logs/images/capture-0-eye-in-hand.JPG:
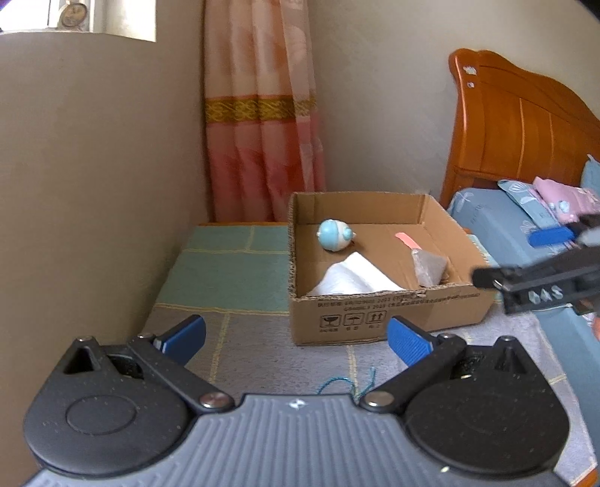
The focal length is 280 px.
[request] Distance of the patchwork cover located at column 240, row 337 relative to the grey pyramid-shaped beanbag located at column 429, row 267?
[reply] About 0.248 m
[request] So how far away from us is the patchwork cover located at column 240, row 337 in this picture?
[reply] About 0.308 m
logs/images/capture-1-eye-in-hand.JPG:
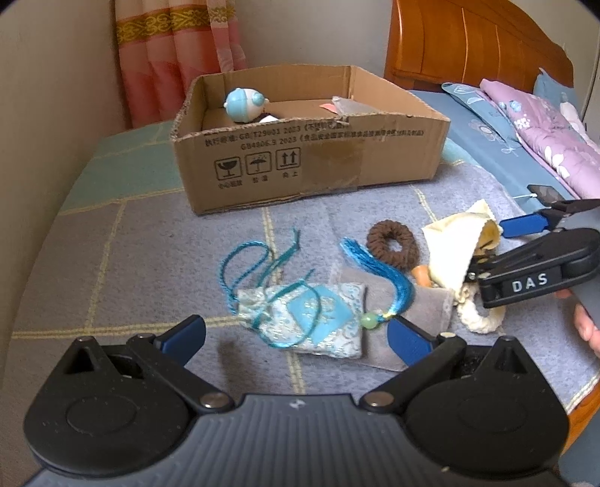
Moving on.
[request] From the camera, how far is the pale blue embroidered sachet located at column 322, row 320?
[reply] About 0.143 m
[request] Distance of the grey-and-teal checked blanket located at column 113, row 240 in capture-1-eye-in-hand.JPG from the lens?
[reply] About 0.215 m
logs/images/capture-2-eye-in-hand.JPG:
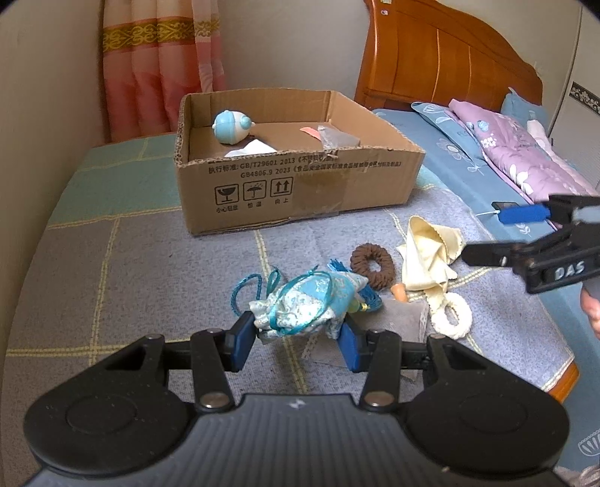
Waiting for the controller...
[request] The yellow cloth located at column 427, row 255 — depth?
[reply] About 0.226 m
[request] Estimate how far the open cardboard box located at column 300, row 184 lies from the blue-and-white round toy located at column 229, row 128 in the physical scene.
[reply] About 0.154 m
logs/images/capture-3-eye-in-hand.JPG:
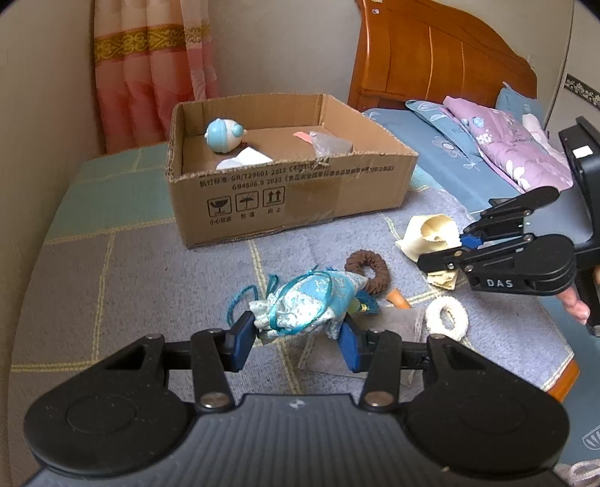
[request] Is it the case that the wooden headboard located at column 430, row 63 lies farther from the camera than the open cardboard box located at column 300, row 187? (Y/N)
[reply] Y
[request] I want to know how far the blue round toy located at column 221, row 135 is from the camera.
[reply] About 0.325 m
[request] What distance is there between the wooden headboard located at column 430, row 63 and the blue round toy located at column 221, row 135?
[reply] About 1.189 m
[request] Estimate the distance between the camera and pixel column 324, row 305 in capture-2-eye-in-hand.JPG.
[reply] About 0.126 m
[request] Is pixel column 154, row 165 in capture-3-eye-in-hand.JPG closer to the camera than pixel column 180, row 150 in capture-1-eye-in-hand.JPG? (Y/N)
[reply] N
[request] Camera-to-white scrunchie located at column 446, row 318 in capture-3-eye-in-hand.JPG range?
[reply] About 0.218 m
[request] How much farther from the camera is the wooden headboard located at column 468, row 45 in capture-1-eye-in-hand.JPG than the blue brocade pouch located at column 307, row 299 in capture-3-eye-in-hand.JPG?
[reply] 0.664 m
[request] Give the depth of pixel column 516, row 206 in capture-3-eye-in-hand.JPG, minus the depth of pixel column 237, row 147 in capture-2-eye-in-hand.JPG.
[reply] -0.157 m
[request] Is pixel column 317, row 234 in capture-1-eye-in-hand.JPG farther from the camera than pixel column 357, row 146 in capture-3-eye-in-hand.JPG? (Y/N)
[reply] N
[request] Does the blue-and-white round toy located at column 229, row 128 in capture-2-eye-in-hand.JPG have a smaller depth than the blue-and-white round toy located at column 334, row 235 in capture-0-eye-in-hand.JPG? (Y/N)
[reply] Y
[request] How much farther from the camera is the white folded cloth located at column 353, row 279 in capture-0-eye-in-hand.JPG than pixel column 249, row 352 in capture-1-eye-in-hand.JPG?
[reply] 0.177 m
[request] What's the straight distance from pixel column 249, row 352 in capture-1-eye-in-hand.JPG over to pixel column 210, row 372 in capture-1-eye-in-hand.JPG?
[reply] About 0.027 m
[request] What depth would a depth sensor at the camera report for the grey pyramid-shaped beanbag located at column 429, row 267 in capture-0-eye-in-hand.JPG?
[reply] About 0.326 m
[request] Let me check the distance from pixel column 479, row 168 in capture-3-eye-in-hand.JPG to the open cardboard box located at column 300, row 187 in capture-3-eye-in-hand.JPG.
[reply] About 0.829 m
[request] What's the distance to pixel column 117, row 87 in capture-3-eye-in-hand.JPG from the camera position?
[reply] About 0.472 m
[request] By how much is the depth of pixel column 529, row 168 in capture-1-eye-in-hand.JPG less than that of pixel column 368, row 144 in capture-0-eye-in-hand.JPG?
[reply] 0.500 m
